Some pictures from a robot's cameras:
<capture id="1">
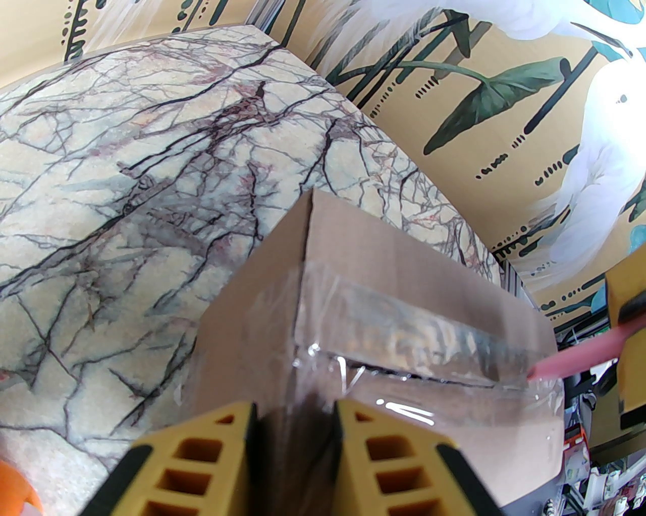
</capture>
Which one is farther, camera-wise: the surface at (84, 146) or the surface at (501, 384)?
surface at (84, 146)

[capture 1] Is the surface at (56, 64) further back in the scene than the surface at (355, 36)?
No.

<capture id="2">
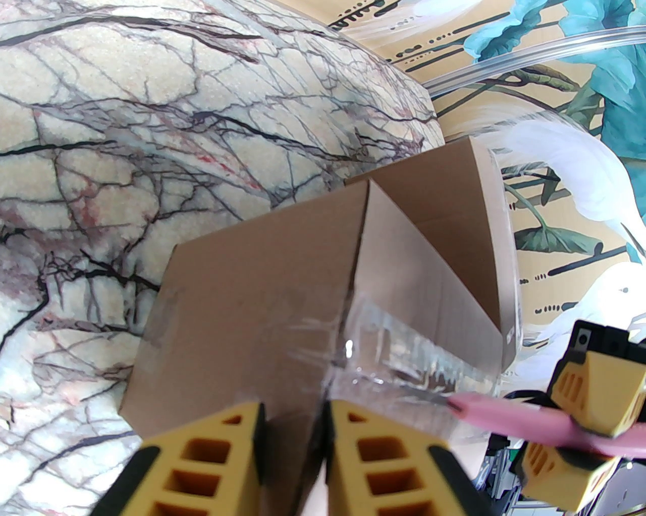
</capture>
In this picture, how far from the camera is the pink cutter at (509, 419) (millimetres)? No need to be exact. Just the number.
85

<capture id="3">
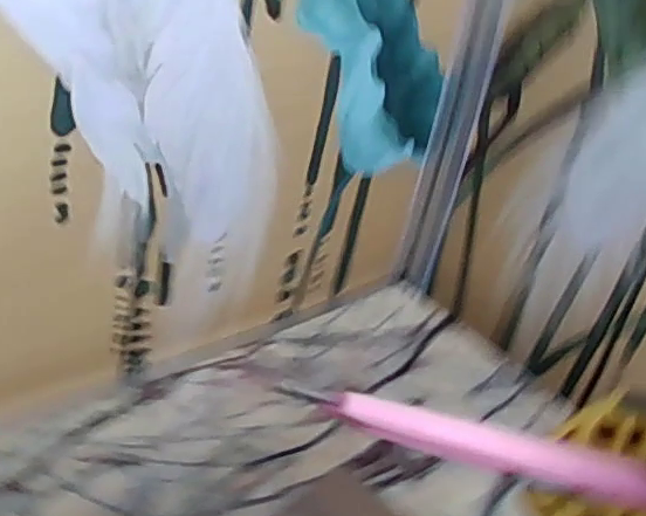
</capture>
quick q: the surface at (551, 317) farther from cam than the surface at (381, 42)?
Yes.

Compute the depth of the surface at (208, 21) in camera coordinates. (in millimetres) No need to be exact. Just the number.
615

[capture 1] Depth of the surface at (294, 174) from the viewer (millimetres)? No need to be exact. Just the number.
380

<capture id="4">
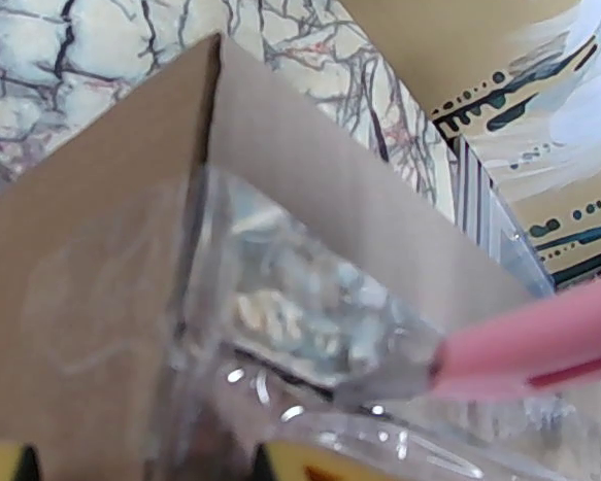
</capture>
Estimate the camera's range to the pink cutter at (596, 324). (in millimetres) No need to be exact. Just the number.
85

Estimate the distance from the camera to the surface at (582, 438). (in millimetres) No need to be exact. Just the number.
214

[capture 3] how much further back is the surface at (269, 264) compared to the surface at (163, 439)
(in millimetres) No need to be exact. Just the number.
155

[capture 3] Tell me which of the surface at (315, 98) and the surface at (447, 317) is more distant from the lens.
surface at (447, 317)

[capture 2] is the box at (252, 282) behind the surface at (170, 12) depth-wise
No.

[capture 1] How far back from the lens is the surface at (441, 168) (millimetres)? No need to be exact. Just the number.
594

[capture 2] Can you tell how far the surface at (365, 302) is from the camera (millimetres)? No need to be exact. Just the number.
101

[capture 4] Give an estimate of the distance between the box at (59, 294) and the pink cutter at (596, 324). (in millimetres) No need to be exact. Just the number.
92

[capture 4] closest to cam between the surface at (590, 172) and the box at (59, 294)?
box at (59, 294)

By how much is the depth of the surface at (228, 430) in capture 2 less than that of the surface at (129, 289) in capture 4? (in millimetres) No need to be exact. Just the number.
36

